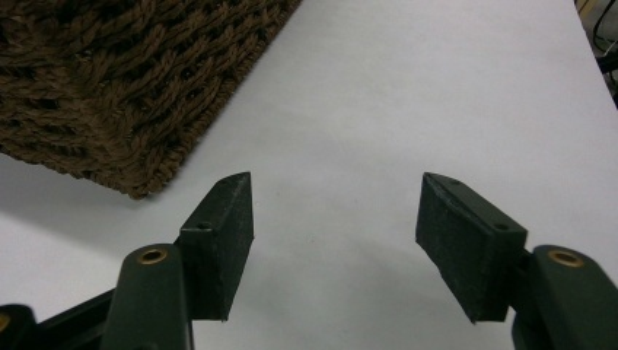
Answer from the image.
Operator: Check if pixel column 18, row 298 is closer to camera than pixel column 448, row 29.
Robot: yes
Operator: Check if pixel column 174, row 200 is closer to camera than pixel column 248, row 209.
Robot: no
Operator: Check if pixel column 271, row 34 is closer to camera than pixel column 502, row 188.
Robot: no
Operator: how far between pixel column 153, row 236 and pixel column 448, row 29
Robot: roughly 23.6cm
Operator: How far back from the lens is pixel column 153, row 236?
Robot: roughly 12.4cm
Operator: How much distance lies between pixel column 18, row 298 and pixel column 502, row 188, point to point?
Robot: roughly 19.5cm
